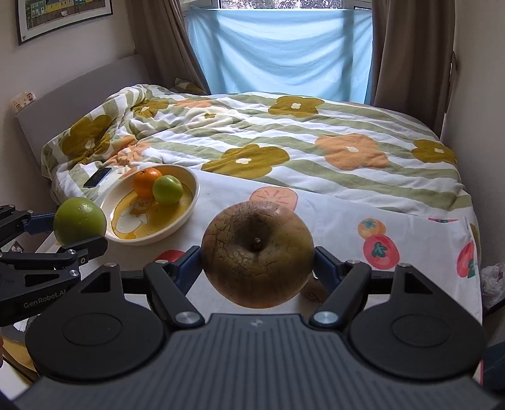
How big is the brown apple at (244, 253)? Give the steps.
Actual size ~ 6.1 cm
Opposite edges: (201, 252), (313, 257)
Apparent size = sqrt((313 - 201)**2 + (257 - 252)**2) = 112 px
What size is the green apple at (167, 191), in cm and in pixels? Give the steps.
Actual size ~ 5.1 cm
Opposite edges: (167, 175), (167, 205)
Apparent size = 205 - 175 = 30 px
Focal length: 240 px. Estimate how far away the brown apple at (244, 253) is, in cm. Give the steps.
Depth = focal length * actual size / apparent size = 240 * 6.1 / 112 = 13.1 cm
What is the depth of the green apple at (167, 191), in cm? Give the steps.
Depth = focal length * actual size / apparent size = 240 * 5.1 / 30 = 40.8 cm
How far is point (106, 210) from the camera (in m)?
0.38
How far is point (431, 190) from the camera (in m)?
0.61
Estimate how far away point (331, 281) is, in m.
0.10
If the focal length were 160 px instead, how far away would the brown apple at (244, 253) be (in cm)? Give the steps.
Depth = focal length * actual size / apparent size = 160 * 6.1 / 112 = 8.7 cm
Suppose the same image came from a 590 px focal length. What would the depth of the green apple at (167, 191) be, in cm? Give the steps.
Depth = focal length * actual size / apparent size = 590 * 5.1 / 30 = 100.3 cm
